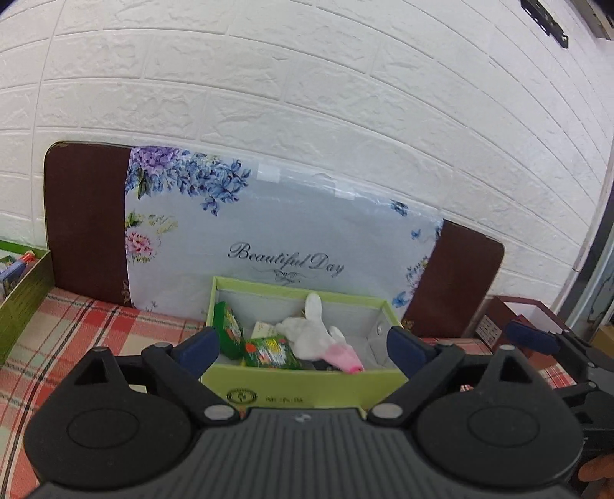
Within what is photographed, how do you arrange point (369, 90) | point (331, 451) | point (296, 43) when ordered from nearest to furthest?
1. point (331, 451)
2. point (296, 43)
3. point (369, 90)

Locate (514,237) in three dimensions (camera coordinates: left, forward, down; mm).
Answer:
(-470, 506, -49)

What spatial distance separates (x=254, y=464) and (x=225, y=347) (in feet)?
1.105

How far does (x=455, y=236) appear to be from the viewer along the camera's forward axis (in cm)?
45.0

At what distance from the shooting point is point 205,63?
0.940ft

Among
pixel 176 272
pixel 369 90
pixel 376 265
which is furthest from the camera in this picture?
pixel 376 265

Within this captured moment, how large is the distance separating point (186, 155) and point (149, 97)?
0.338ft

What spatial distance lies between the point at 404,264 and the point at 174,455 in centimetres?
45.3

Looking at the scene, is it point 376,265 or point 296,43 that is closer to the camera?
point 296,43

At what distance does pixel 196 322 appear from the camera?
0.424 metres

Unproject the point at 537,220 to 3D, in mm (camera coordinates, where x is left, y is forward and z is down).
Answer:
(-552, 499, -92)

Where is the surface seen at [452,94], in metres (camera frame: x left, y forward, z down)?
(-0.235, 0.349, -0.260)

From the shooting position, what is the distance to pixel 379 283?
459 millimetres

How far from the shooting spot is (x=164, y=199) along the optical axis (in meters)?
0.337

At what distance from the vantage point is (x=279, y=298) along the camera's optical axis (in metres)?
0.417

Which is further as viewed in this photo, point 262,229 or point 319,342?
point 262,229

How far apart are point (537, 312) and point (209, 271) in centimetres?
88.0

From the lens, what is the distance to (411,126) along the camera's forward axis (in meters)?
0.368

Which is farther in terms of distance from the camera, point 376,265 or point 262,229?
point 376,265

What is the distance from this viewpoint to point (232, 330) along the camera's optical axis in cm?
37.3

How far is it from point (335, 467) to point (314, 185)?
354 mm

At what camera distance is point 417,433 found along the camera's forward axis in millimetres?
51

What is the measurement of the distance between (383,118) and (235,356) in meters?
0.389
